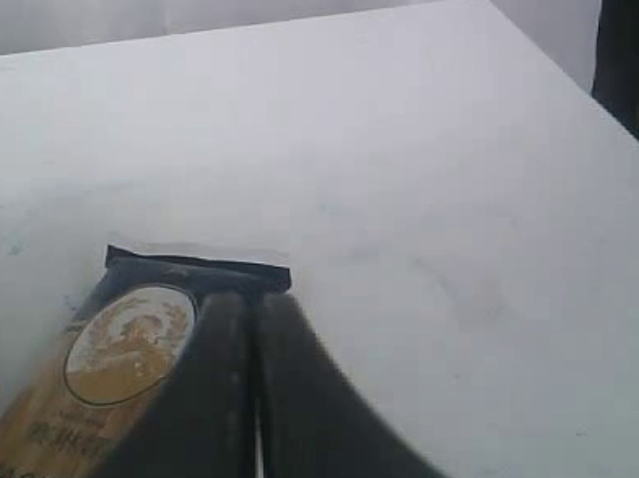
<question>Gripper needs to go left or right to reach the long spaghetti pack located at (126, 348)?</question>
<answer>The long spaghetti pack located at (126, 348)? left.</answer>
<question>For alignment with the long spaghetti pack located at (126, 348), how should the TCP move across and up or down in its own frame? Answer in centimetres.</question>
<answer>Move the gripper 4.7 centimetres left and 13.1 centimetres down.</answer>
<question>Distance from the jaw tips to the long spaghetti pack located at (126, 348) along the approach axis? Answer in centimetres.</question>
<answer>The long spaghetti pack located at (126, 348): 19.4 centimetres.</answer>
